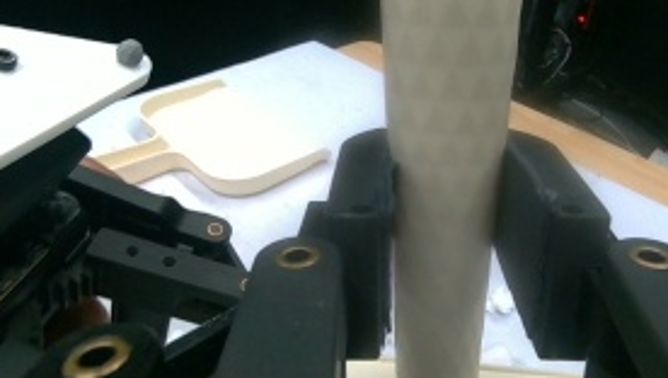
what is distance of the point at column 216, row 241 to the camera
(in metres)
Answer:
About 0.203 metres from the camera.
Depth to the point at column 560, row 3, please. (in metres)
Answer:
Maybe 1.748 metres.
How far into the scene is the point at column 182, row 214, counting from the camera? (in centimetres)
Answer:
20.3 centimetres or so.
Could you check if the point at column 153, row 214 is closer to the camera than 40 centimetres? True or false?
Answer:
True.
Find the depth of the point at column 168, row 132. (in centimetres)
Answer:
Close to 49.1 centimetres.
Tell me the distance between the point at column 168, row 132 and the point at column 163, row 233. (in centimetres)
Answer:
They're about 31.6 centimetres apart.
